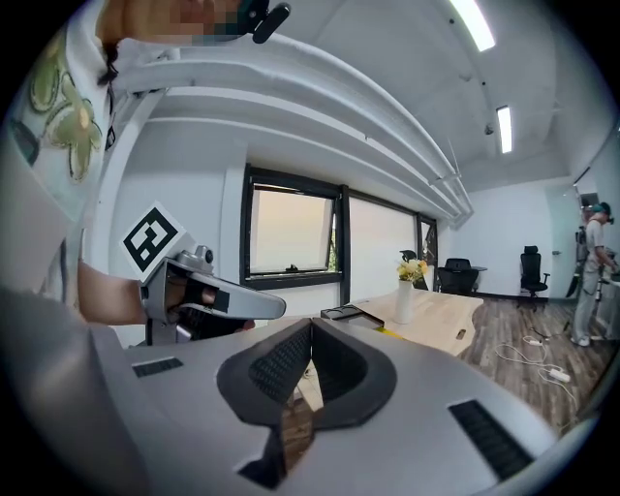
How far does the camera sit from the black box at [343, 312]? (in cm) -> 70.8 cm.
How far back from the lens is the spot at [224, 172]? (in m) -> 0.698 m.
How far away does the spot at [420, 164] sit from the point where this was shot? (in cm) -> 121.6 cm.
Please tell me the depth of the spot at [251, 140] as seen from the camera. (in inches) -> 30.2 in.
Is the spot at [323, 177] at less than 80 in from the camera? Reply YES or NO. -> YES.
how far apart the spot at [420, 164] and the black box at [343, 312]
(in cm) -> 165.7 cm.
